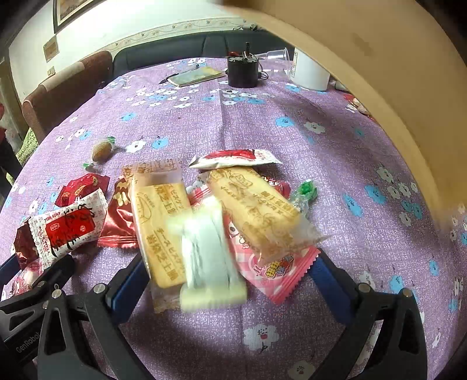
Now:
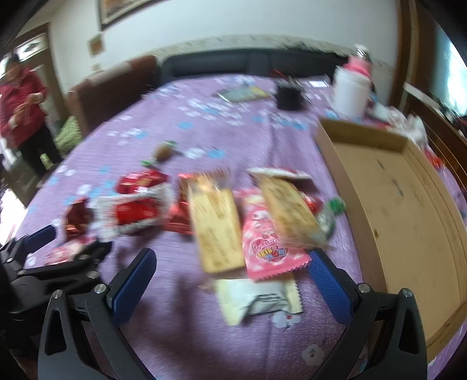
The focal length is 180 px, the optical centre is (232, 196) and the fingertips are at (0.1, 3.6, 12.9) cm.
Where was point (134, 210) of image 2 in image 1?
[66, 227]
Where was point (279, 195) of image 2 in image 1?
[236, 191]
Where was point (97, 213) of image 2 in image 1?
[34, 236]
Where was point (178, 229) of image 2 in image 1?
[114, 243]
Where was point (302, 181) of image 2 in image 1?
[263, 166]
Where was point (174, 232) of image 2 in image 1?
[112, 247]
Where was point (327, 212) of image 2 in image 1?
[299, 197]
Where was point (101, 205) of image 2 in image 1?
[35, 226]
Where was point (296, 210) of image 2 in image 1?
[264, 203]
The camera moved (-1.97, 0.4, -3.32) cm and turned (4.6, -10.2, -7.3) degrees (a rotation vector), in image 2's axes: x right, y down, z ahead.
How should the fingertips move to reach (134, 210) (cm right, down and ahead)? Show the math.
Match in image 1: (66, 227)
Lens distortion: too large to triangulate
Depth ~ 13.8 cm
Right of the camera ~ -8.4 cm
Down from the camera ~ 1.2 cm
From the fingertips = (right, down, depth) - fingertips = (-8.4, 1.2, 13.8) - (0.1, 3.6, 12.9) = (-8.5, -2.4, 0.9) cm
Between the fingers? no
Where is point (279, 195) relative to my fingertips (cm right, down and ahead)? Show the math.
Match in image 1: (236, 191)
Lens distortion: too large to triangulate
Depth ~ 14.6 cm
Right of the camera = (x - centre x) * depth / focal length = (279 - 232) * 14.6 / 180 = 3.8 cm
Down from the camera = (y - centre y) * depth / focal length = (195 - 196) * 14.6 / 180 = -0.1 cm
From the fingertips = (right, down, depth) - fingertips = (3.8, -0.1, 14.6) - (0.1, 3.6, 12.9) = (3.7, -3.7, 1.7) cm
Between the fingers? no
